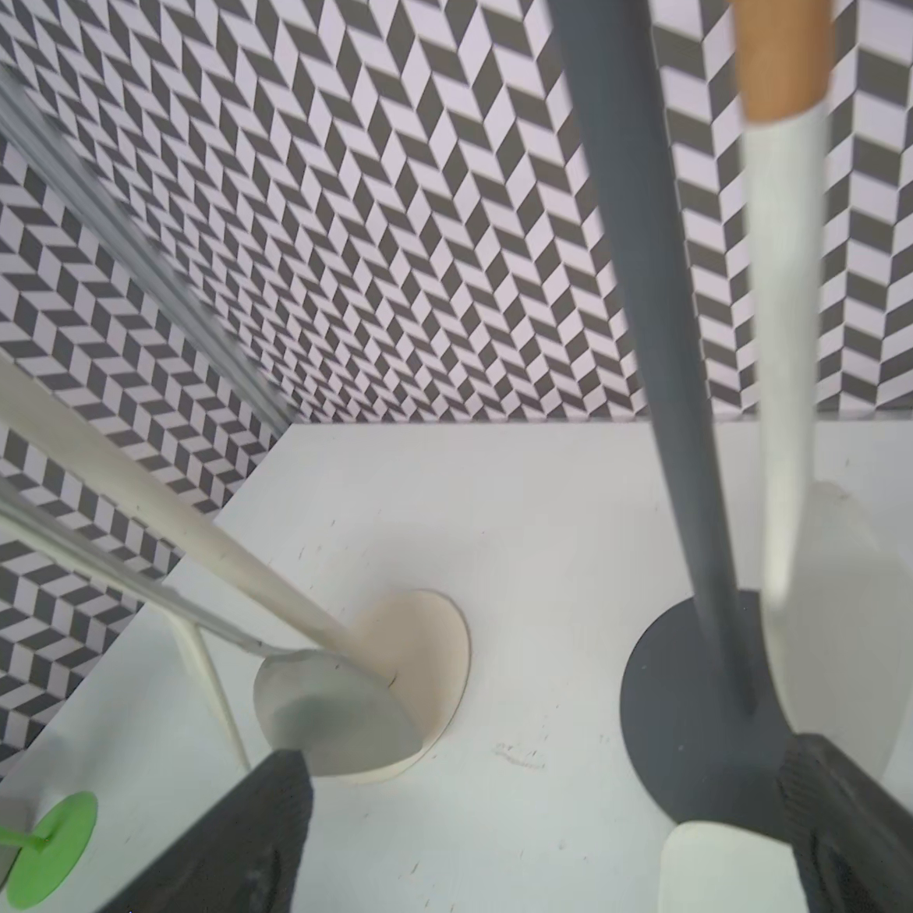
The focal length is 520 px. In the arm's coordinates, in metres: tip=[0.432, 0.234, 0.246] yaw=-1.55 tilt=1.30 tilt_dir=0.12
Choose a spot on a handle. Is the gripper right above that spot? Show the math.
Handle: at (782, 47)
Going straight down, the gripper lands: below the picture
Gap right in the picture ≈ 0.067 m
Gap up in the picture ≈ 0.065 m
Picture right, in the arm's axes = (cos(yaw), sin(yaw)) = (cos(-1.55), sin(-1.55)) = (0.021, -1.000)
Picture up, in the arm's axes = (-sin(yaw), cos(yaw)) = (1.000, 0.021)
Move = gap right * picture right + gap up * picture up = 0.067 * (0.021, -1.000) + 0.065 * (1.000, 0.021) = (0.066, -0.066) m
Target = tip + move = (0.432, 0.234) + (0.066, -0.066) = (0.498, 0.168) m
Distance to move = sqrt(0.066^2 + (-0.066)^2) = 0.093 m
Lined up (within 0.02 m)? 0.093 >= 0.02, so no
